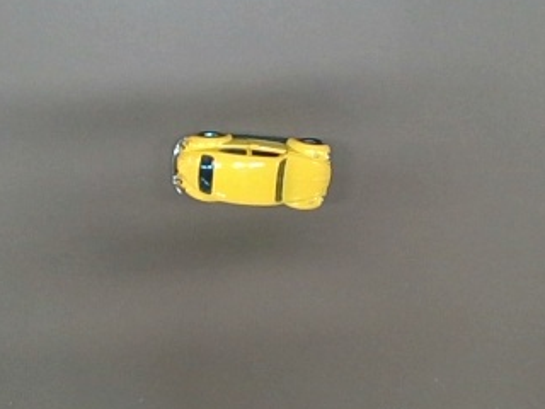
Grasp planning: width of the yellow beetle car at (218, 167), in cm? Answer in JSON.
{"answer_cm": 4.8}

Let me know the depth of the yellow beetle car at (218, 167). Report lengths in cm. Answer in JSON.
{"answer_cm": 43.6}

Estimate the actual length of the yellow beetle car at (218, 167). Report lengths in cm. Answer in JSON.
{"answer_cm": 10.6}

